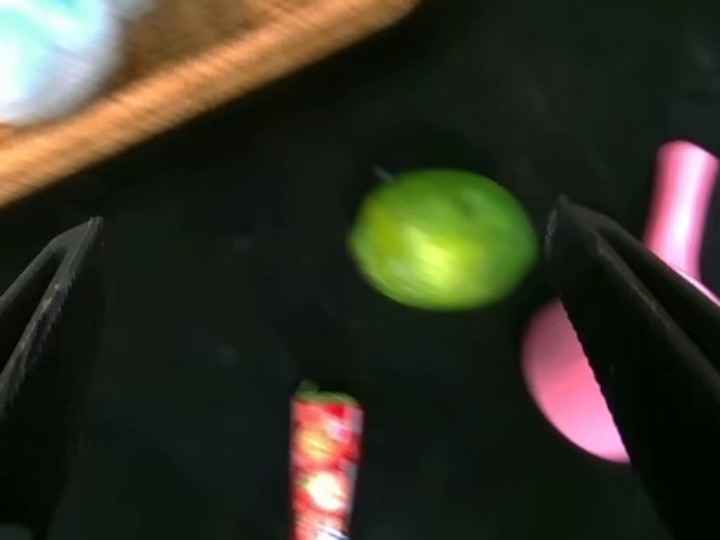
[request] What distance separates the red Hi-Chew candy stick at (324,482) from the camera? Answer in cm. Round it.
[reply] 30 cm
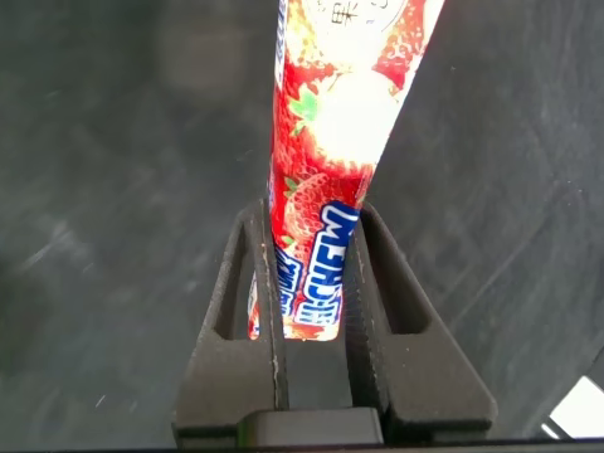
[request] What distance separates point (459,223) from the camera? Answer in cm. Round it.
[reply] 25 cm
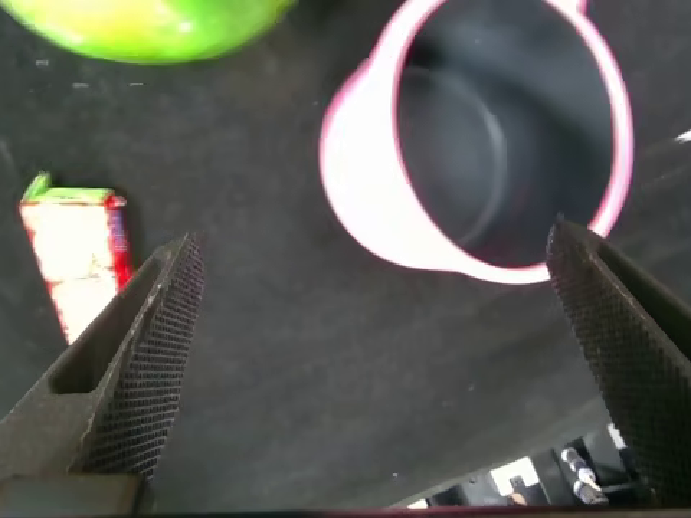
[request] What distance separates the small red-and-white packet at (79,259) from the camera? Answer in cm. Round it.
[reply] 18 cm
